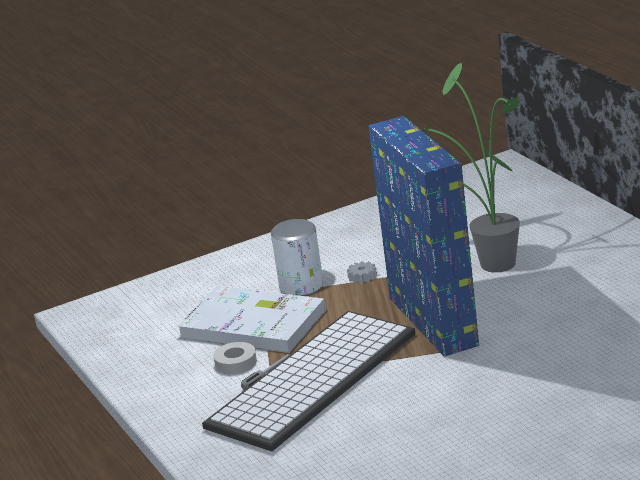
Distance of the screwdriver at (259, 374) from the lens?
258 cm.
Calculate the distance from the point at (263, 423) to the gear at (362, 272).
45 cm.
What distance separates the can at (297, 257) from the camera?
278 cm.
